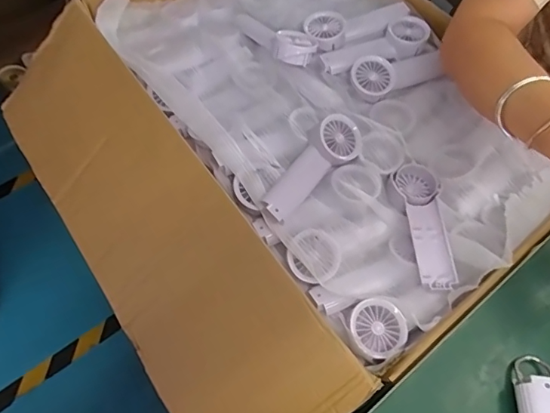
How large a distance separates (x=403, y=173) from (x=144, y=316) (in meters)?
0.372

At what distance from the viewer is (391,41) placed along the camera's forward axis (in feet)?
2.307

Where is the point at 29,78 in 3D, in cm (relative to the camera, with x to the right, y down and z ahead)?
(-37.7, -19.6, 70.6)

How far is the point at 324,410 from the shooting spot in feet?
1.416

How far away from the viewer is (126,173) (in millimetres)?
597

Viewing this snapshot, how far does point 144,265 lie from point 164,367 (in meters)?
0.122

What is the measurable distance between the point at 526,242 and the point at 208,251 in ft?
1.153

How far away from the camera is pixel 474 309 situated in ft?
1.473

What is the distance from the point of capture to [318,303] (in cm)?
51.8

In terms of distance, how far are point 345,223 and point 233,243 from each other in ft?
0.477

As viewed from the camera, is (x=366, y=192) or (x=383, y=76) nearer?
(x=366, y=192)

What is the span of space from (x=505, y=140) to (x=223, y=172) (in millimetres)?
380

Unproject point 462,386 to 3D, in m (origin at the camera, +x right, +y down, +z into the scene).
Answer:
(0.165, 0.158, 0.406)

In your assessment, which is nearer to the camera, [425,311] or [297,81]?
[425,311]

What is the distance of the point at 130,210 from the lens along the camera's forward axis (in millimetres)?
588

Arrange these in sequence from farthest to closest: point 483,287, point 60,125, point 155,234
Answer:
point 60,125, point 155,234, point 483,287

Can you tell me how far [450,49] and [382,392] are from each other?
0.437 metres

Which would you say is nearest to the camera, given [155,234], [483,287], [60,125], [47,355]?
[483,287]

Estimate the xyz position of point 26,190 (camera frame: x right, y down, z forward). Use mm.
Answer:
(-706, -45, 1310)

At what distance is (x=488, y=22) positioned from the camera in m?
0.541

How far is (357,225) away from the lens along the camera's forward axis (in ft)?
1.856

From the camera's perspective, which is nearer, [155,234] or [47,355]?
[155,234]

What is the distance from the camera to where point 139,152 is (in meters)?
0.591
